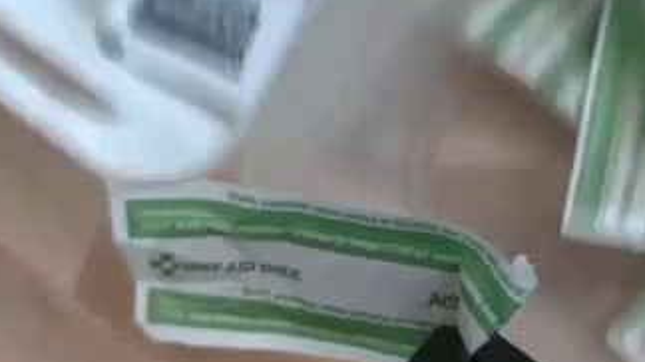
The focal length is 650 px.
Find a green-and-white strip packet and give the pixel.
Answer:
[309,273]

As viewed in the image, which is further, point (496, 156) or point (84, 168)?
point (84, 168)

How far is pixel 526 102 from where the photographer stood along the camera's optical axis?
0.591ft

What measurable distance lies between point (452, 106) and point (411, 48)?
0.067 ft

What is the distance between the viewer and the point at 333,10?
7.77 inches

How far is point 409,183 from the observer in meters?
0.194

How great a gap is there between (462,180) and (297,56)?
0.205 feet

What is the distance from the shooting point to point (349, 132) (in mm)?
199

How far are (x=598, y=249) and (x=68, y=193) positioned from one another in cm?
17.9

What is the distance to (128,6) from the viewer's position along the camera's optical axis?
0.625 ft

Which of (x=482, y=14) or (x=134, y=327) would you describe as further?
(x=134, y=327)

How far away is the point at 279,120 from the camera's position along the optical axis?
207 millimetres

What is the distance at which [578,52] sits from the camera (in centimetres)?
16.4

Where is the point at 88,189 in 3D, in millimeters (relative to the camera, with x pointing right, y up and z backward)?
(-80, -4, -237)

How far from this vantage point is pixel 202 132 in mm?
178

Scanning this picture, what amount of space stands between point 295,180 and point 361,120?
0.029 meters

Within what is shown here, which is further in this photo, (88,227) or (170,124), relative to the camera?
(88,227)

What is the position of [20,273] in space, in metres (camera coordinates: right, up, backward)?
(-0.109, -0.035, -0.250)
